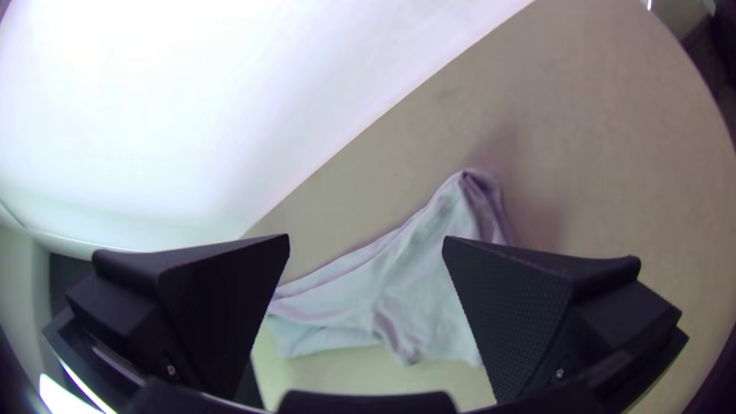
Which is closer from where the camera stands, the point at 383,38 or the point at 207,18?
the point at 207,18

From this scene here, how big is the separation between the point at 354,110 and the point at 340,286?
0.947 ft

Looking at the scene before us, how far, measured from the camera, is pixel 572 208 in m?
0.19

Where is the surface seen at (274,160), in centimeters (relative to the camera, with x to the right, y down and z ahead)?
(-18.8, -2.9, 51.3)

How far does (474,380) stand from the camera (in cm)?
22.2

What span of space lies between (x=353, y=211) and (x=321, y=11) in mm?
299

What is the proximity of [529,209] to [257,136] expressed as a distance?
1.403ft

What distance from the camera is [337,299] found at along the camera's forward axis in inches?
15.71

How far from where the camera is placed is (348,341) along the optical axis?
14.82 inches

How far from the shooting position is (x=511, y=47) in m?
0.25

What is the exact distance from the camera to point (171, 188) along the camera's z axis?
0.50 m

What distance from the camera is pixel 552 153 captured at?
0.22 meters

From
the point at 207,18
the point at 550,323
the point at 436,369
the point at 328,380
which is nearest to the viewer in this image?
the point at 550,323

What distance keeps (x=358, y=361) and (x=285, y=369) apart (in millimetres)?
335

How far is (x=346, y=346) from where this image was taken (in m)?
0.38

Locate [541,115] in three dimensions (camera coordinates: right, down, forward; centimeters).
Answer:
(18.3, -6.2, 22.7)

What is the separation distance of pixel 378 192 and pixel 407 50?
210 mm

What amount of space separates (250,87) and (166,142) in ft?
0.69

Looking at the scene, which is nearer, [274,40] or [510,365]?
[510,365]

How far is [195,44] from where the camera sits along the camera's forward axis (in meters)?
0.25

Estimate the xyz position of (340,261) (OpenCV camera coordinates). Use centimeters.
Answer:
(-4.3, 14.0, 41.2)

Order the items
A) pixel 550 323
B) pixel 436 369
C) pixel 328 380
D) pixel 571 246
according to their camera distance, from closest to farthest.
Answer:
1. pixel 550 323
2. pixel 571 246
3. pixel 436 369
4. pixel 328 380

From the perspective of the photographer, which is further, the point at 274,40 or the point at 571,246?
the point at 274,40
